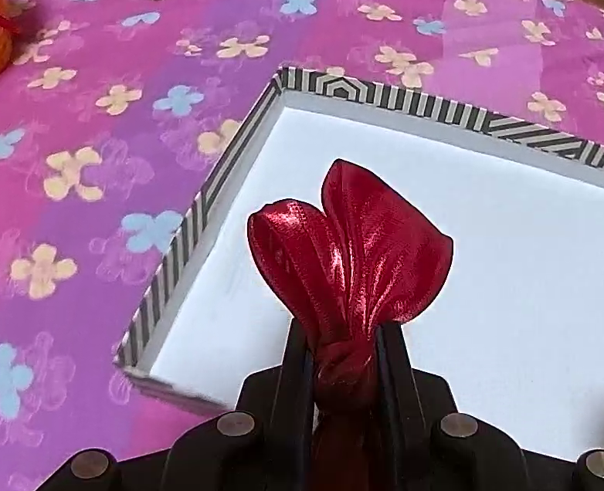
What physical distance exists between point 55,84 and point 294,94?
21.9 cm

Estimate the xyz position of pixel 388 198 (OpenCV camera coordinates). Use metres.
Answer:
(0.024, -0.013, 0.132)

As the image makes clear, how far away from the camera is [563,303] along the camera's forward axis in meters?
0.245

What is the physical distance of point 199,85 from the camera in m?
0.360

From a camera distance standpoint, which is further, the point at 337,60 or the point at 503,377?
the point at 337,60

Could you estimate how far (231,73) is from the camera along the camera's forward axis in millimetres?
371

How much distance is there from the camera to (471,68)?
369mm

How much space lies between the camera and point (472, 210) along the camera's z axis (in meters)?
0.283

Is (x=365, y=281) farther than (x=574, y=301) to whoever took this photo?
No

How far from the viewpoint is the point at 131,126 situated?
0.329 meters

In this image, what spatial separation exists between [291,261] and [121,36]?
0.397m

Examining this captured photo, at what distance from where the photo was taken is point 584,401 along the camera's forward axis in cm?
20.9

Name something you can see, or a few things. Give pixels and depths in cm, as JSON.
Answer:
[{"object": "pink flowered bedspread", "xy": [102, 89], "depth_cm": 35.8}, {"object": "shiny red fabric scrunchie", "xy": [357, 259], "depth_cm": 11.6}]

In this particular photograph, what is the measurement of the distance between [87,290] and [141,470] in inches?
7.71

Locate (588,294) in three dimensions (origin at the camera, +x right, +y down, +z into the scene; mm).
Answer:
(171, 31, 248)

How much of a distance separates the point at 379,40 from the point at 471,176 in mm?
189

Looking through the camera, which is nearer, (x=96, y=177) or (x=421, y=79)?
(x=96, y=177)

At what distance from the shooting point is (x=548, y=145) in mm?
291
